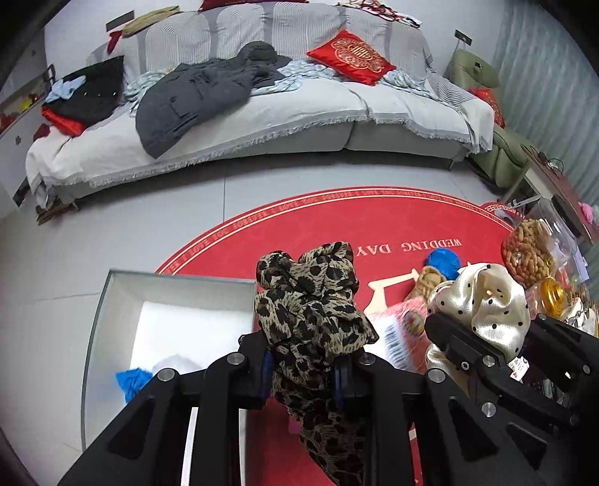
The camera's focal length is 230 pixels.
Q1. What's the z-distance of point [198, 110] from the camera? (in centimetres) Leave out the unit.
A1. 67.5

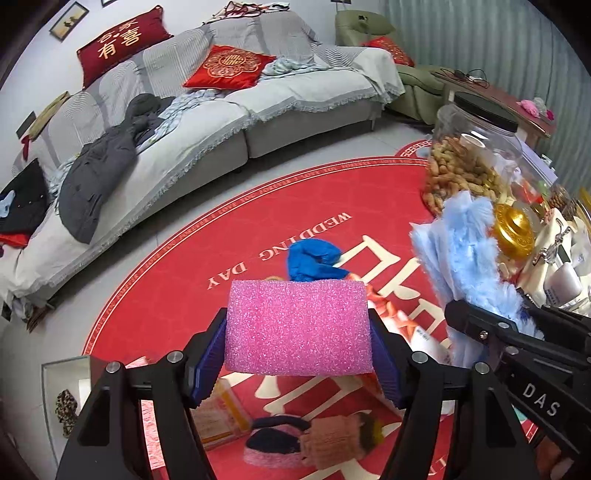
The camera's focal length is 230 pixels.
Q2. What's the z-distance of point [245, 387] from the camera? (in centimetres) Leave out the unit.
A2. 23.1

